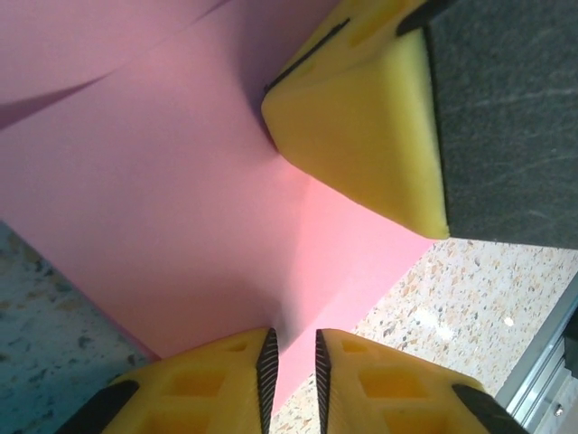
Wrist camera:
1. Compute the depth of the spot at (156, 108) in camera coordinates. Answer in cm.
It's roughly 6.4 cm from the lens.
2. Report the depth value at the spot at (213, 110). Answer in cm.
7.0 cm from the camera.
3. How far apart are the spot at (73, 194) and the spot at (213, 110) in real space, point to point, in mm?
30 mm or so.
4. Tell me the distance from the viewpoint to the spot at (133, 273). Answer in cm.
Estimated at 6.9 cm.
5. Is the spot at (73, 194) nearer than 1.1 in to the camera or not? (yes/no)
No
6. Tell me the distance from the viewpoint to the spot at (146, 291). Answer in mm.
72 mm.
